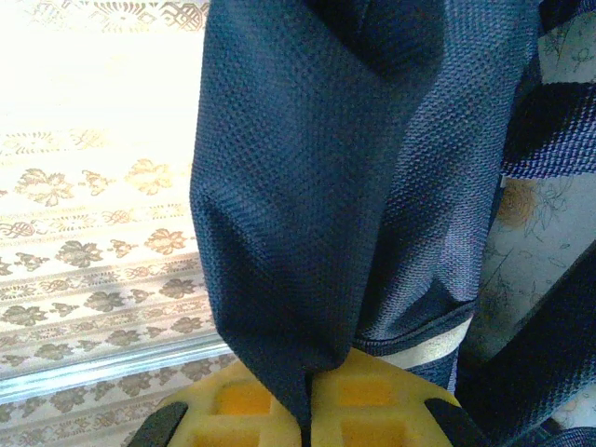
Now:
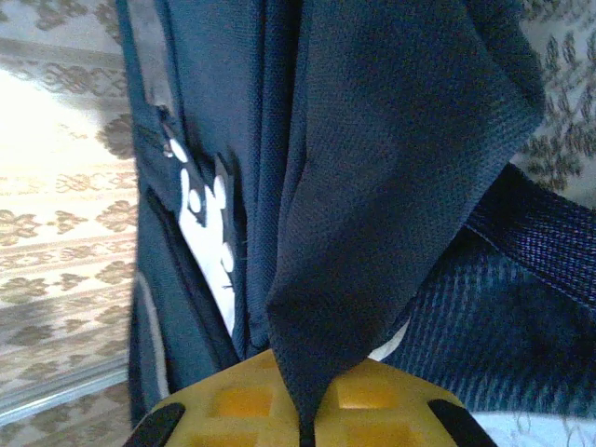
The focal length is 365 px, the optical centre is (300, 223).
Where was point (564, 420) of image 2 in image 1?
out of view
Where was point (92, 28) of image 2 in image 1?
out of view
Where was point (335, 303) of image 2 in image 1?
moved
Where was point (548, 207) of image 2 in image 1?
moved
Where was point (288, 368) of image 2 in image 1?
on the gripper
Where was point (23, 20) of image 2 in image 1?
out of view
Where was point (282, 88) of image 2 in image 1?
moved
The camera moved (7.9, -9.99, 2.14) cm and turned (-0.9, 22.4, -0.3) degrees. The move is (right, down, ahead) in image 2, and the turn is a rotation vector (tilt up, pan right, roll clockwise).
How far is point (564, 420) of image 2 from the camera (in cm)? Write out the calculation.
Same point in image 1: out of view, so can't triangulate
Depth by eye ≈ 12.7 cm
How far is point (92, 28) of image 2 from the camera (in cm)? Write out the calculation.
Same point in image 1: out of view, so can't triangulate
Depth by eye ≈ 35.1 cm
